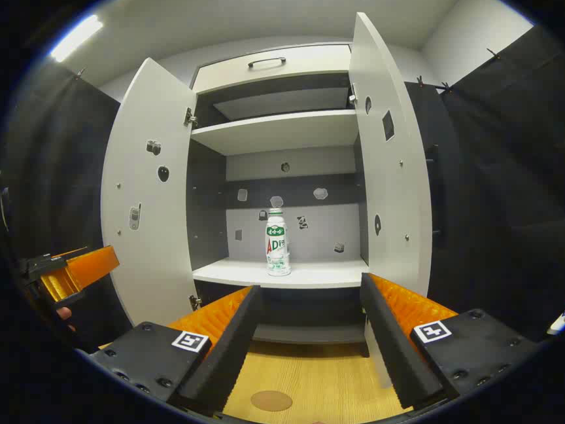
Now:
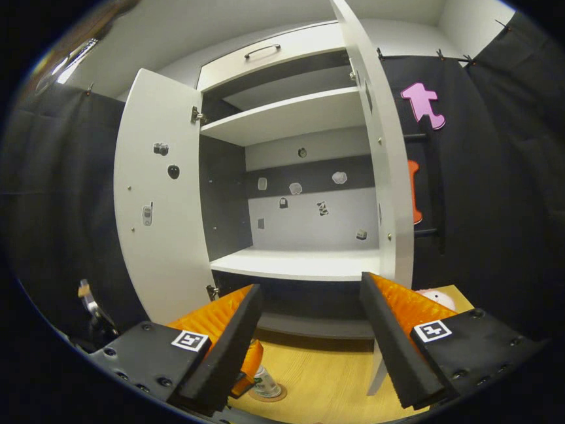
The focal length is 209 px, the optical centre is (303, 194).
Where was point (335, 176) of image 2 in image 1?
[316, 192]
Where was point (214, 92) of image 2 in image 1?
[208, 96]
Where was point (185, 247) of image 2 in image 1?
[169, 254]
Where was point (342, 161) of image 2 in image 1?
[324, 178]
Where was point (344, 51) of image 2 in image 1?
[346, 74]
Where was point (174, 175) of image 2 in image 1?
[163, 177]
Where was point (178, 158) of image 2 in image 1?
[169, 160]
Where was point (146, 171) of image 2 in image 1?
[137, 169]
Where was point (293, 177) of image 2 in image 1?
[275, 190]
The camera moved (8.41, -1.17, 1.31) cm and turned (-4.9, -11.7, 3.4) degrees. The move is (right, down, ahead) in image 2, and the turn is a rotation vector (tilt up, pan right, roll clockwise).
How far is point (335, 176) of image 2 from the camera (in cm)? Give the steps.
Match in image 1: (316, 192)
Lens distortion: small
Without the rotation = (316, 192) rotated by (4.9, 11.7, -3.4) degrees = (359, 172)
Shift in x = 359 - 335 = 24 px
Pixels from centre = 359 - 303 = 56 px
Depth = (focal length * move right - pixels from centre * move ahead) / shift = (209 * 8.41 - 56 * 1.31) / 24 = (1757.69 - 73.36) / 24 = 1684.33 / 24 = 70.2 cm
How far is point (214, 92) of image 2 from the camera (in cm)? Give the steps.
Match in image 1: (208, 96)
Lens distortion: too large to triangulate
Estimated depth ~ 57.6 cm
